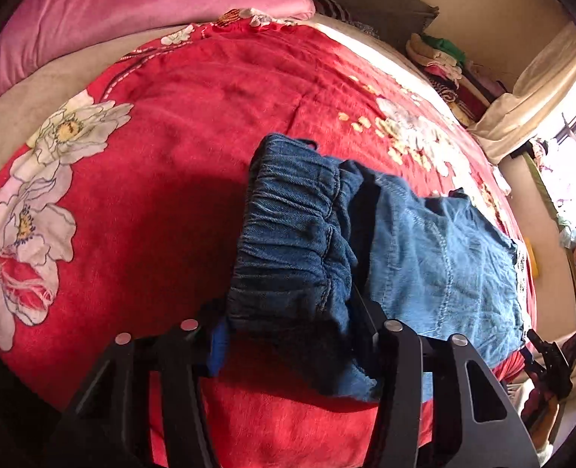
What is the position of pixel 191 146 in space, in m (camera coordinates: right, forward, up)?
(-0.068, 0.144, 0.061)

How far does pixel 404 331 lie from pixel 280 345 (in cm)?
5.3

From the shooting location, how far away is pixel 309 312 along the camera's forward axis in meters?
0.084

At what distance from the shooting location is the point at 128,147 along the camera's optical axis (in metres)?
0.123

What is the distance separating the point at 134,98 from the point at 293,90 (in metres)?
0.172

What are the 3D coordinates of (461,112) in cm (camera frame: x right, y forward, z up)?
(129.4, 118.4, 88.9)

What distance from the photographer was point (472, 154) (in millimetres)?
470

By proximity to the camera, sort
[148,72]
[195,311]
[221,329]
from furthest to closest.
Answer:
[148,72] → [195,311] → [221,329]

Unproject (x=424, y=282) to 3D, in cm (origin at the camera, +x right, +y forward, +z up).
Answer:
(9.5, 14.0, -3.5)

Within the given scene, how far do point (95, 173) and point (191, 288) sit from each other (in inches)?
3.81

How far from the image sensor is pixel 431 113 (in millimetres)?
454

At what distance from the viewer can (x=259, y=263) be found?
87 mm

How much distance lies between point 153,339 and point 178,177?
9.7 cm

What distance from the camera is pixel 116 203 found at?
10.7 cm

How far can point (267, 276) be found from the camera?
87 millimetres

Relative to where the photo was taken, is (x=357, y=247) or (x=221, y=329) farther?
(x=357, y=247)

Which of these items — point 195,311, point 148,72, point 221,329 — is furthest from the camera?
point 148,72

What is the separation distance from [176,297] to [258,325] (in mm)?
47

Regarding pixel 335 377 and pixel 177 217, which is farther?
pixel 177 217

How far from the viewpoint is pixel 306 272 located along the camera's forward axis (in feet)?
0.287

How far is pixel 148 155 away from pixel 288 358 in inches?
5.75

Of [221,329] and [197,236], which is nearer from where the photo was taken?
[221,329]

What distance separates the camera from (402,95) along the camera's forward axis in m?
0.421
